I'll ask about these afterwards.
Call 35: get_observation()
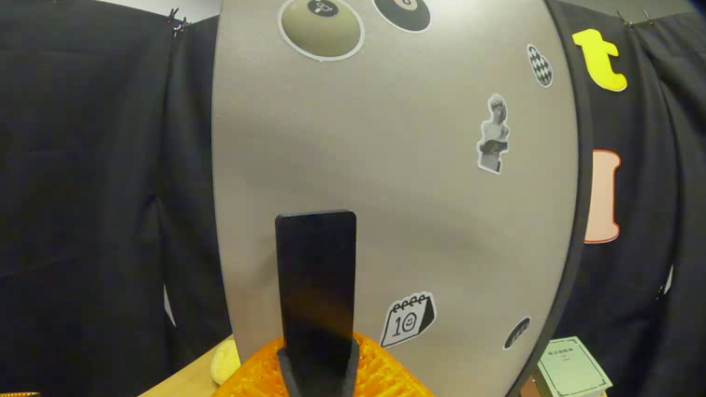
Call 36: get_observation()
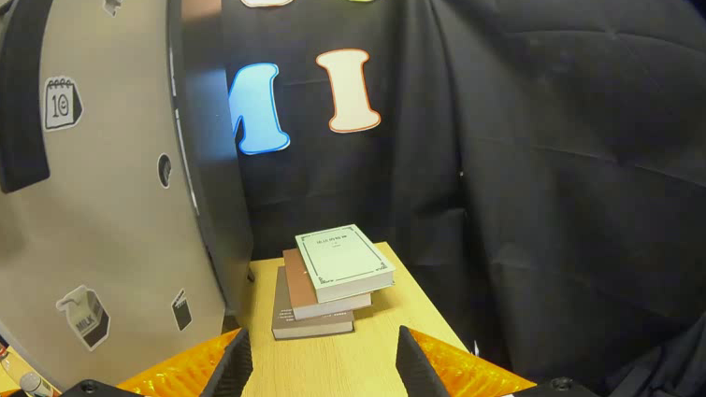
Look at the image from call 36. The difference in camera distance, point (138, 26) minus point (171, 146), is -4 inches.
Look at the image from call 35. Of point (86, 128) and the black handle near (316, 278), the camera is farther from point (86, 128).
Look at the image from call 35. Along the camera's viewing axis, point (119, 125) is 32 inches out.
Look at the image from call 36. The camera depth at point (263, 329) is 20 inches.
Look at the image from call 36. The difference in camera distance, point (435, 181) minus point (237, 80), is 6 inches.
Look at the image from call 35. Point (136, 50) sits 32 inches from the camera.
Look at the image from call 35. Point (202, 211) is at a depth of 37 inches.
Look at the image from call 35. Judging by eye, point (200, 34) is 39 inches from the camera.
